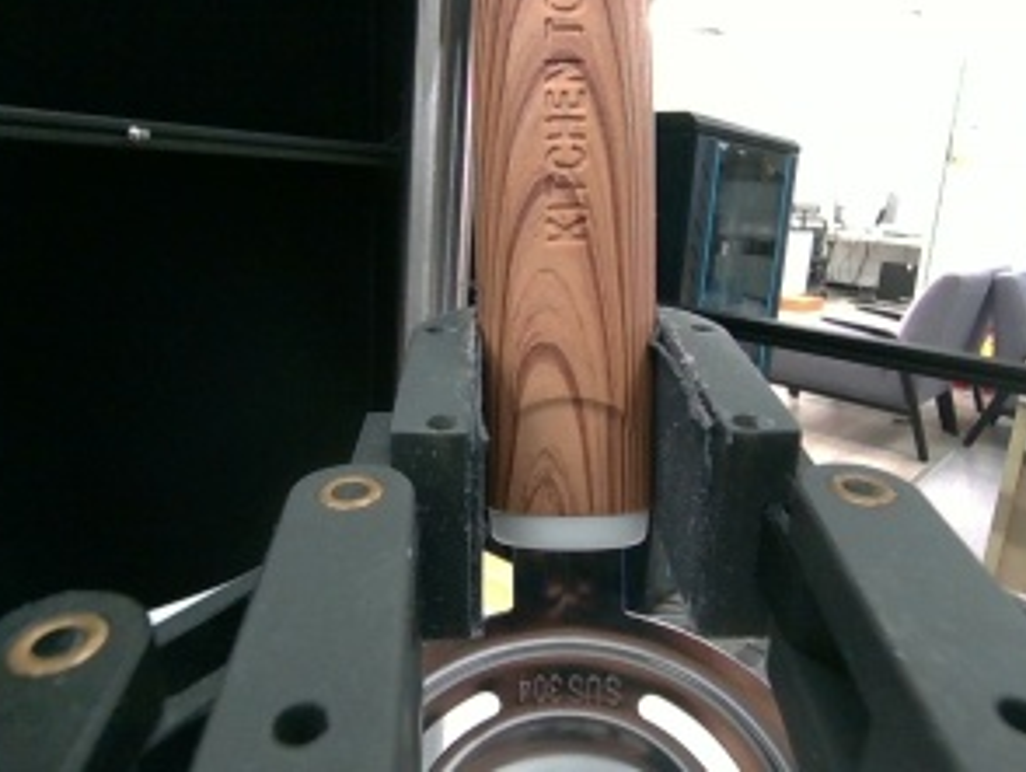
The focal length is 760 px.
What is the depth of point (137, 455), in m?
1.15
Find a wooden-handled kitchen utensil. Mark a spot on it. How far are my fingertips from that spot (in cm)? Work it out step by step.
Where the fingertips would meet: at (578, 396), depth ≈ 11.2 cm
Wooden-handled kitchen utensil: at (563, 232), depth ≈ 9.8 cm
Ahead = object depth − fingertip depth = 9.8 − 11.2 = -1.4 cm
Right of the fingertips ≈ -0.3 cm
Down from the fingertips ≈ -2.2 cm
Total distance = √(ahead² + right² + down²) = √((-1.4)² + (-0.3)² + (-2.2)²) = 2.6 cm
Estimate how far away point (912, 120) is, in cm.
457.0
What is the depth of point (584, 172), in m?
0.10
